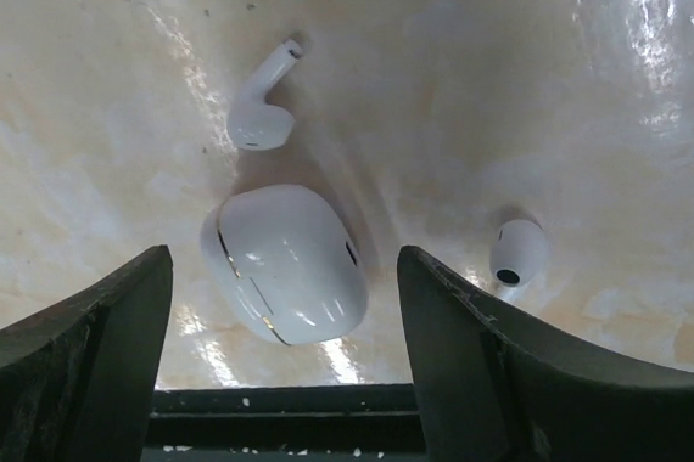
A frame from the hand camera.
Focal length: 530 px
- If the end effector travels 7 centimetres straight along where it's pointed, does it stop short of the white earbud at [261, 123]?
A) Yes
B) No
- B
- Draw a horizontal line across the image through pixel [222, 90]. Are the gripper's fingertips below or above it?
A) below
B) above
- A
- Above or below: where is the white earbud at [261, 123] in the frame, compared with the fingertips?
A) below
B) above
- B
